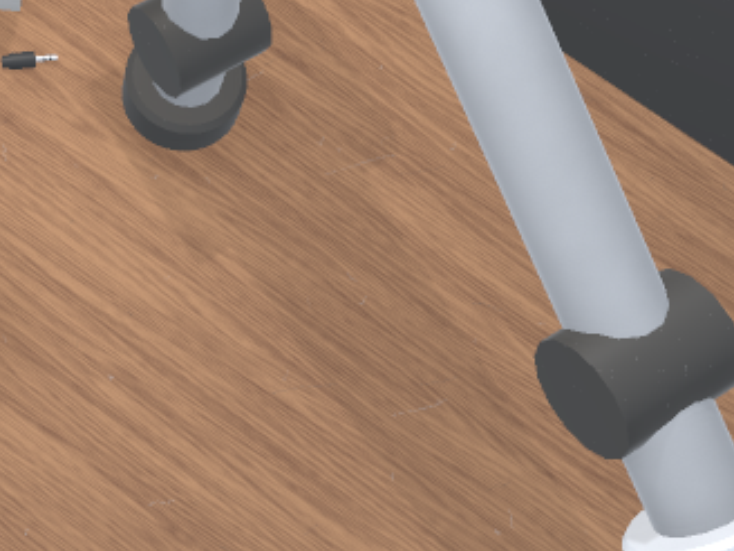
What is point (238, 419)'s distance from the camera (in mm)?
940

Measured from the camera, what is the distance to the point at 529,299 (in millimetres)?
1006

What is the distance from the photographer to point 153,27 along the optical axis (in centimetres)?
87.9

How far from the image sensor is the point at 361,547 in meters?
0.933
